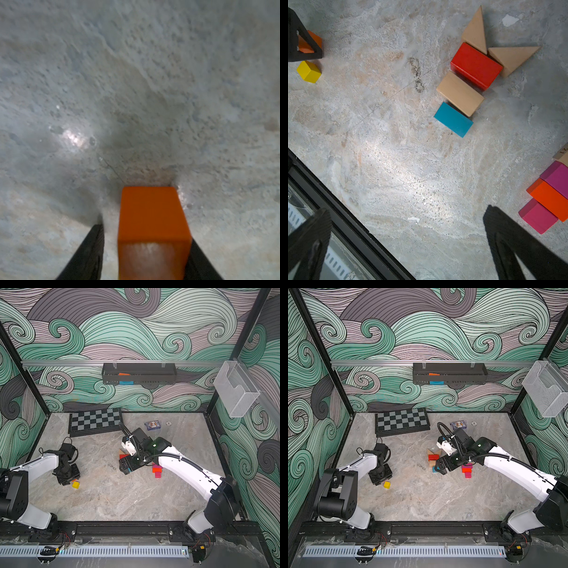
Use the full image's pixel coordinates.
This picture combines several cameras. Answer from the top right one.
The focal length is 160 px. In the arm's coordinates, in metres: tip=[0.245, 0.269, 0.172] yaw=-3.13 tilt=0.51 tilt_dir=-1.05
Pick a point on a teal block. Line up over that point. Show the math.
Teal block: pixel (453, 118)
Going straight down, the gripper lands at: (433, 169)
Offset right in the picture ≈ 0.029 m
Offset up in the picture ≈ 0.075 m
Picture right, in the arm's axes = (cos(yaw), sin(yaw)) = (cos(-3.13), sin(-3.13)) = (-1.000, -0.012)
Picture up, in the arm's axes = (-sin(yaw), cos(yaw)) = (0.012, -1.000)
Move = offset right · picture right + offset up · picture up = 0.029 · (-1.000, -0.012) + 0.075 · (0.012, -1.000) = (-0.028, -0.075) m
Goal = tip + move = (0.245, 0.269) + (-0.028, -0.075) = (0.217, 0.194) m
Length of the move = √((-0.028)² + (-0.075)²) = 0.080 m
Lined up before the move (within 0.02 m)? 0.080 ≥ 0.02, so no
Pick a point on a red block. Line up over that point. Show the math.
Red block: pixel (476, 66)
Going straight down, the gripper lands at: (433, 169)
Offset right in the picture ≈ 0.057 m
Offset up in the picture ≈ 0.137 m
Picture right, in the arm's axes = (cos(yaw), sin(yaw)) = (cos(-3.13), sin(-3.13)) = (-1.000, -0.012)
Picture up, in the arm's axes = (-sin(yaw), cos(yaw)) = (0.012, -1.000)
Move = offset right · picture right + offset up · picture up = 0.057 · (-1.000, -0.012) + 0.137 · (0.012, -1.000) = (-0.055, -0.138) m
Goal = tip + move = (0.245, 0.269) + (-0.055, -0.138) = (0.190, 0.131) m
Length of the move = √((-0.055)² + (-0.138)²) = 0.149 m
Lined up before the move (within 0.02 m)? 0.149 ≥ 0.02, so no
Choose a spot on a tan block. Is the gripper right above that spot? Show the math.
Tan block: pixel (460, 93)
Going straight down, the gripper lands at: (433, 169)
Offset right in the picture ≈ 0.037 m
Offset up in the picture ≈ 0.106 m
Picture right, in the arm's axes = (cos(yaw), sin(yaw)) = (cos(-3.13), sin(-3.13)) = (-1.000, -0.012)
Picture up, in the arm's axes = (-sin(yaw), cos(yaw)) = (0.012, -1.000)
Move = offset right · picture right + offset up · picture up = 0.037 · (-1.000, -0.012) + 0.106 · (0.012, -1.000) = (-0.036, -0.106) m
Goal = tip + move = (0.245, 0.269) + (-0.036, -0.106) = (0.209, 0.163) m
Length of the move = √((-0.036)² + (-0.106)²) = 0.112 m
Lined up (within 0.02 m)? 0.112 ≥ 0.02, so no
